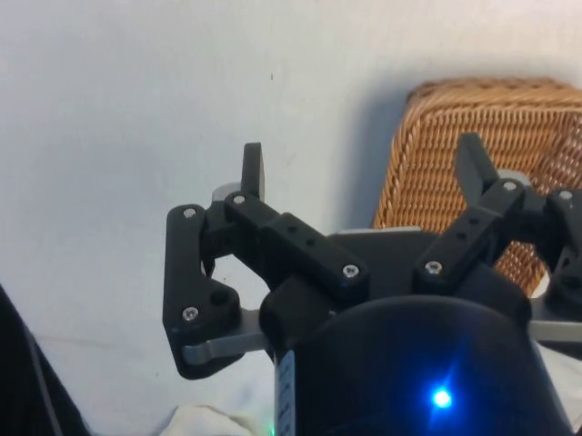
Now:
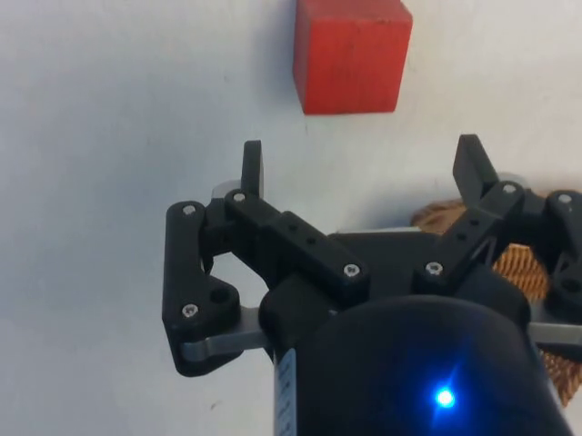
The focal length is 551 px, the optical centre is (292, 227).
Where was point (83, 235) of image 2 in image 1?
[120, 98]
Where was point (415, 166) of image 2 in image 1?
[412, 44]
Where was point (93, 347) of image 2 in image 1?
[124, 211]
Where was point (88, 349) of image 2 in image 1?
[120, 213]
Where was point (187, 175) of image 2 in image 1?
[212, 43]
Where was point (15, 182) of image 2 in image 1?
[65, 42]
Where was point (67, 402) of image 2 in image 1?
[99, 266]
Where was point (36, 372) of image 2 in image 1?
[74, 234]
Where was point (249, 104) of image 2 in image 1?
out of view
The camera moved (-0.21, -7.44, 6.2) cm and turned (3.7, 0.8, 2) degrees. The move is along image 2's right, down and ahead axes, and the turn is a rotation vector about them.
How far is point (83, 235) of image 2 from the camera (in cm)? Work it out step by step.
Match in image 1: (120, 98)
Lens distortion: small
Without the rotation = (120, 98) rotated by (-3.7, -0.8, -2) degrees = (110, 141)
Parallax in y = 141 - 235 = -94 px
Pixels from centre = 141 - 227 = -86 px
Depth = (focal length * move down - pixels from centre * move ahead) / parallax = (551 * (-7.44) - (-86) * 6.2) / (-94) = (-4099.44 - (-533.2)) / (-94) = -3566.24 / (-94) = 37.9 cm
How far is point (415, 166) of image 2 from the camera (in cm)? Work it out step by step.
Match in image 1: (412, 44)
Lens distortion: small
Without the rotation = (412, 44) rotated by (-3.7, -0.8, -2) degrees = (396, 79)
Parallax in y = 79 - 166 = -87 px
Pixels from centre = 79 - 227 = -148 px
Depth = (focal length * move down - pixels from centre * move ahead) / parallax = (551 * (-7.44) - (-148) * 6.2) / (-87) = (-4099.44 - (-917.6)) / (-87) = -3181.84 / (-87) = 36.6 cm
